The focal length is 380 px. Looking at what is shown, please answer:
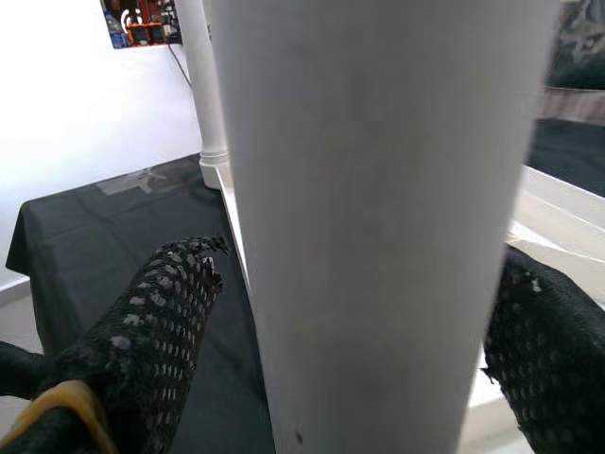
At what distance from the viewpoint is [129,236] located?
44.5 cm

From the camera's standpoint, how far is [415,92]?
0.156ft

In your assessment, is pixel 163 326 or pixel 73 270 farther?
pixel 73 270

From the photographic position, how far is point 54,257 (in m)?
0.413

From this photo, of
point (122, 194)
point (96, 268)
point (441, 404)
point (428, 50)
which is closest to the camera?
point (428, 50)

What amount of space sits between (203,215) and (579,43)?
911 millimetres

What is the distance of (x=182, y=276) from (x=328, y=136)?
4.9 cm

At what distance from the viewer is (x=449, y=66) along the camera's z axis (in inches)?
1.85

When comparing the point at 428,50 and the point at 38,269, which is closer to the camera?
the point at 428,50

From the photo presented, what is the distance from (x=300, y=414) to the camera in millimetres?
69

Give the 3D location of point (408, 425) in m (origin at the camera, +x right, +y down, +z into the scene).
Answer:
(0.018, 0.034, 0.065)

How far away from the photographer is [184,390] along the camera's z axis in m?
0.071

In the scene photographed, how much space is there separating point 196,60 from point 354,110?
1.512ft

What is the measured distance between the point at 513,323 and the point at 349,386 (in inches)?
1.35

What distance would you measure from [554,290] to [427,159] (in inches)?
1.46

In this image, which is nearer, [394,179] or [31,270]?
[394,179]

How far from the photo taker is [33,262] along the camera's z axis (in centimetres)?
44.6

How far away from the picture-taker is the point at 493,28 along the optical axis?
0.155 feet

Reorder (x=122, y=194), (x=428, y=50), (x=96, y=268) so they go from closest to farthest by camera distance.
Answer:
1. (x=428, y=50)
2. (x=96, y=268)
3. (x=122, y=194)

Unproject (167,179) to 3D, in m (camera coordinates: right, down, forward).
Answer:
(-0.213, -0.068, 0.599)

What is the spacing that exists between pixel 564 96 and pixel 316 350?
104.8 cm

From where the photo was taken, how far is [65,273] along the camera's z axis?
1.266 feet

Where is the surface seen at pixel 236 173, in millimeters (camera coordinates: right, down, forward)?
(-10, -7, 58)
